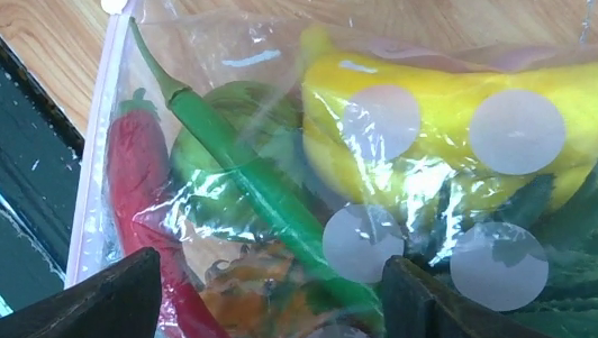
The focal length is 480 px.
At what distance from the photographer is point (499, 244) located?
13.5 cm

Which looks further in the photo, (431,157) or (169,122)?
(169,122)

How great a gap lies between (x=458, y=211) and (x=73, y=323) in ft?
0.344

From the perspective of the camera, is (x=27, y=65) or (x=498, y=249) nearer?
(x=498, y=249)

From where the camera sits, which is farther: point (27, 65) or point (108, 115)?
point (27, 65)

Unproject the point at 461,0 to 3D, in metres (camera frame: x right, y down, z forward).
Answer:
(0.076, -0.079, 0.233)

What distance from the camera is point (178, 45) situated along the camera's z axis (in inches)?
10.05

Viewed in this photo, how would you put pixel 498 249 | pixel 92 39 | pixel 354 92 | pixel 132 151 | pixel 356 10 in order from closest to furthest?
pixel 498 249 → pixel 354 92 → pixel 132 151 → pixel 356 10 → pixel 92 39

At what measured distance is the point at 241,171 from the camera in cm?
16.5

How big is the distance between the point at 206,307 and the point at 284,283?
0.029 m

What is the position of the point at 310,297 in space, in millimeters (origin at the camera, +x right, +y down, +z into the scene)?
(4, 40, 148)

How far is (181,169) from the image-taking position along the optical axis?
0.578ft

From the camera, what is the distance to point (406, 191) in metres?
0.148

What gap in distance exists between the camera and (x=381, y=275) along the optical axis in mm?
142

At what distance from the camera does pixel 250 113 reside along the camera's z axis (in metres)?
0.186

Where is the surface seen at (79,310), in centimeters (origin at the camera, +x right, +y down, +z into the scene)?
(-4.4, 2.9, 9.4)

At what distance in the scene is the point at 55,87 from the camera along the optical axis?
0.301 metres

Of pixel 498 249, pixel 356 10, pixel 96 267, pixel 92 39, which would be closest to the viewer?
pixel 498 249

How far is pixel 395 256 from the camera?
137mm

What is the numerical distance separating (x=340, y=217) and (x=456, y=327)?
7.0 centimetres

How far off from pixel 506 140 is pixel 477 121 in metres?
0.010

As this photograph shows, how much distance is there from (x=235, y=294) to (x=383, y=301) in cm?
4.8

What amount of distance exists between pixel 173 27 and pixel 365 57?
0.132 meters
